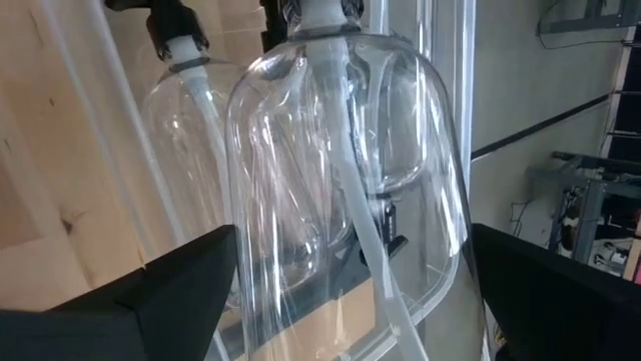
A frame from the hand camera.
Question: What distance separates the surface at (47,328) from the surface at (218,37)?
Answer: 23 cm

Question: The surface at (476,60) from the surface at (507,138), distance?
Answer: 81 cm

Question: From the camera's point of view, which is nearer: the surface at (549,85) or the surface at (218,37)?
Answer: the surface at (218,37)

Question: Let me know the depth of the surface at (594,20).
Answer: 218 cm

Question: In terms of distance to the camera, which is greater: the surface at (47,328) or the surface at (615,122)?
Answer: the surface at (615,122)

